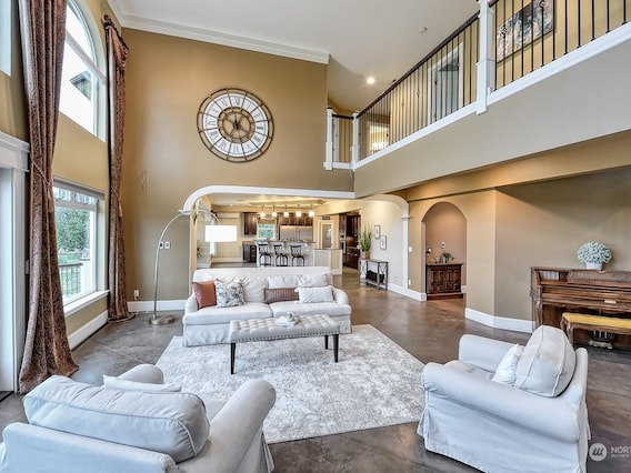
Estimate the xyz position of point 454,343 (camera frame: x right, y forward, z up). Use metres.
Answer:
(2.00, 4.42, -1.54)

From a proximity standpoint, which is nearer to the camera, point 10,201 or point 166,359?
point 10,201

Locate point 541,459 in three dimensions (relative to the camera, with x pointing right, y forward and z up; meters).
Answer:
(1.35, 1.83, -1.33)

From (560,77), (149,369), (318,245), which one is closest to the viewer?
(149,369)

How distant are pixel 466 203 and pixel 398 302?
2578 mm

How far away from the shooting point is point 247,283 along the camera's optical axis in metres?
4.96

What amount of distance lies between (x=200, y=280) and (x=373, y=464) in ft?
12.0

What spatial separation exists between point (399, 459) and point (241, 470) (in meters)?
1.18

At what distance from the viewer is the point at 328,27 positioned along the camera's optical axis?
5.75 m

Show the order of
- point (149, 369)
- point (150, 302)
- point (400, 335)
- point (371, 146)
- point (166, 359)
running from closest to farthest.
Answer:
1. point (149, 369)
2. point (166, 359)
3. point (400, 335)
4. point (150, 302)
5. point (371, 146)

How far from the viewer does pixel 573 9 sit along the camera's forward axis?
13.6 feet

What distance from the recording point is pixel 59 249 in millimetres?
4134

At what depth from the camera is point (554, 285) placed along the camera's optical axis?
442cm

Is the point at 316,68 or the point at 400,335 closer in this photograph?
the point at 400,335

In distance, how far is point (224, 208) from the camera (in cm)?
1400

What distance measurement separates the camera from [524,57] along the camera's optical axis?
4621 mm

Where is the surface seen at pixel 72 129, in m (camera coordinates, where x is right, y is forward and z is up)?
(-3.17, 4.12, 1.40)

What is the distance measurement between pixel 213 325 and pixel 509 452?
352cm

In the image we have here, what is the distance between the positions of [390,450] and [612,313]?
418cm

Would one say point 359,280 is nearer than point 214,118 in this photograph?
No

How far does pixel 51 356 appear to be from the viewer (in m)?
3.23

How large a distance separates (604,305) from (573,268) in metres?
0.84

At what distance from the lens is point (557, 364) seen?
1821mm
